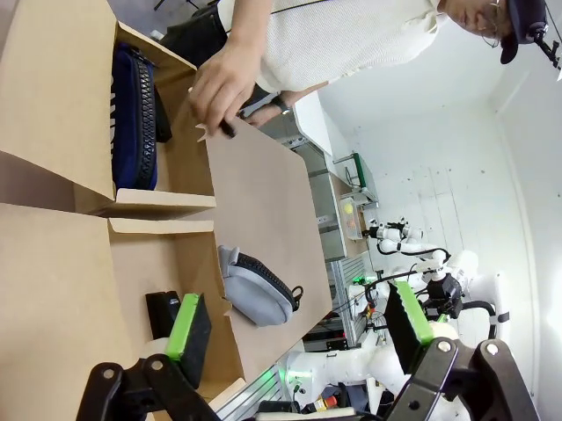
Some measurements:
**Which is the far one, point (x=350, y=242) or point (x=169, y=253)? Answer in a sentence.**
I think point (x=350, y=242).

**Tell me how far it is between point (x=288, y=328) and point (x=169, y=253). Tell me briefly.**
approx 17 inches

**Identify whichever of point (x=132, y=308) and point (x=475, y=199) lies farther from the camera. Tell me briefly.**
Probably point (x=475, y=199).

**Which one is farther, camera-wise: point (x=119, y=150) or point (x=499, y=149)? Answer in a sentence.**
I'd go with point (x=499, y=149).

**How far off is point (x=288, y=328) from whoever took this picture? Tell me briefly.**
30 inches from the camera.

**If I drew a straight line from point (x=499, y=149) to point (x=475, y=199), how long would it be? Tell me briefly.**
Best guess: 26 inches.

